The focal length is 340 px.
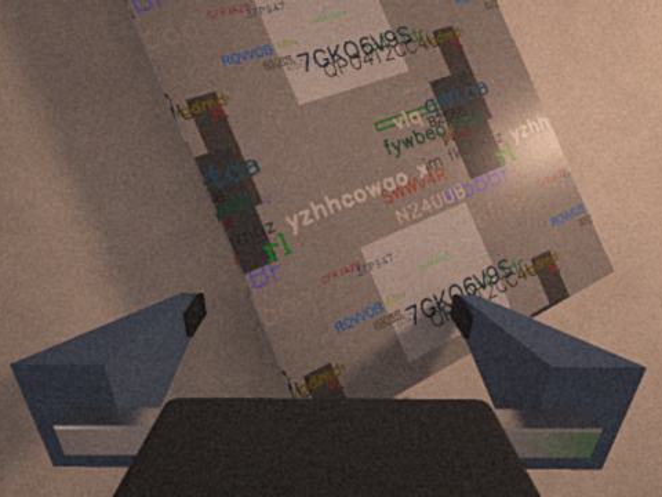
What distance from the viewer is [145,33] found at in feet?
0.39

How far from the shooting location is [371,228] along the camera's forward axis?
0.422 ft

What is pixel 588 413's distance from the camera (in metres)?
0.08

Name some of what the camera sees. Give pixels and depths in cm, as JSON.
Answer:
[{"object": "book", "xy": [371, 176], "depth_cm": 13.1}]

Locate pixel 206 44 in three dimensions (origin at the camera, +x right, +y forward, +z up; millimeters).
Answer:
(-45, 122, 74)

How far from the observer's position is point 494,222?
14.1 cm

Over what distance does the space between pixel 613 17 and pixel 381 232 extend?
0.22 meters

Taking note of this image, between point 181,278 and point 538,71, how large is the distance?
0.22m

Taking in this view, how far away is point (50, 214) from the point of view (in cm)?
13.3

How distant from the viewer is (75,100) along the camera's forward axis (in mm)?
139

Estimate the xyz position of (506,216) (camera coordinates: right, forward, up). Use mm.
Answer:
(74, 142, 14)

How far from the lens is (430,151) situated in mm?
138

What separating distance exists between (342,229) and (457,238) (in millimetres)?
48

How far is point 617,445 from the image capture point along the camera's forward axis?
7.12 inches
